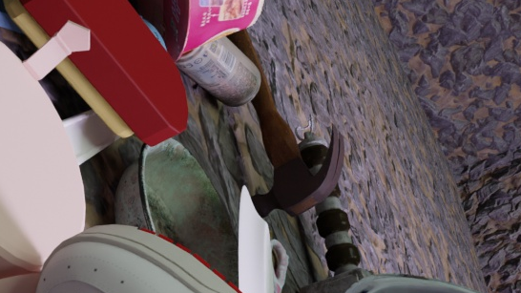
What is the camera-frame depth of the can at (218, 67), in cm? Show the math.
Edge pixels: (195, 48), (252, 100)
True size across the view ≈ 7.6 cm
Apparent size = √((252 - 195)² + (100 - 48)²) = 77 px
Focal length ≈ 880 px
Depth = focal length × true size / apparent size = 880 × 7.6 / 77 = 86.9 cm
